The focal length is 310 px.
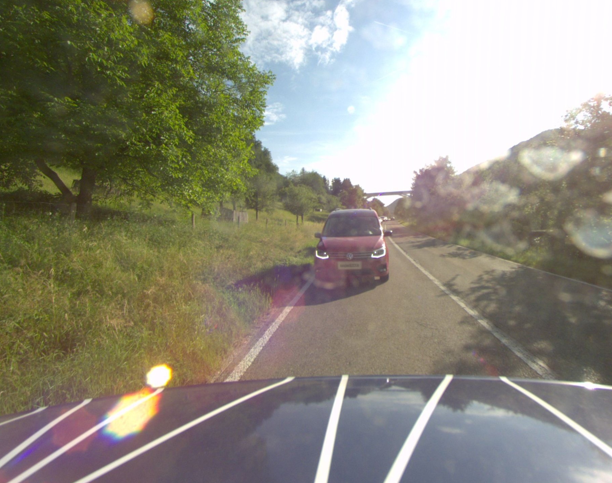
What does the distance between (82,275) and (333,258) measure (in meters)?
4.39

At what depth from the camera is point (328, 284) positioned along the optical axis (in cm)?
673

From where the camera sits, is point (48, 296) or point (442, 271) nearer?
point (48, 296)

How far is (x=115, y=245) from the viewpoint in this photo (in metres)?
7.58

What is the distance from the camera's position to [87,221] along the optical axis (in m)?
10.3

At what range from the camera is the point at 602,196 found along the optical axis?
8.04m

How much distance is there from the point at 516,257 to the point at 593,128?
4668mm

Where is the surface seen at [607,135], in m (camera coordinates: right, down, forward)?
(9.01, -3.15, 7.89)

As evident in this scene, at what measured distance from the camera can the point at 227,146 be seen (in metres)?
9.80

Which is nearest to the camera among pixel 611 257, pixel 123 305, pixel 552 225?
pixel 123 305

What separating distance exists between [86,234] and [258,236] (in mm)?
7108

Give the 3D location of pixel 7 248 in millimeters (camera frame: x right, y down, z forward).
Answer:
(-5075, 94, 6090)

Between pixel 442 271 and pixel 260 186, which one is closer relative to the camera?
pixel 442 271

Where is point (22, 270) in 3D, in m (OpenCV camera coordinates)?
(-4.70, 0.46, 5.92)

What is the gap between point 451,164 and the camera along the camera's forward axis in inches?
1409

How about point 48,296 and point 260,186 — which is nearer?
point 48,296

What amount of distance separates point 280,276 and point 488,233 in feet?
52.5

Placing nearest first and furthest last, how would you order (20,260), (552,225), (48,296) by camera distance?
(48,296), (20,260), (552,225)

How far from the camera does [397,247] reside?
1577 centimetres

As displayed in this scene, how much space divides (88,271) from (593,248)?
532 inches

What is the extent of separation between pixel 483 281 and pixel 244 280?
235 inches

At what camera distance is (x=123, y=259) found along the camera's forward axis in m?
6.93

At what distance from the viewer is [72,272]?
569 cm
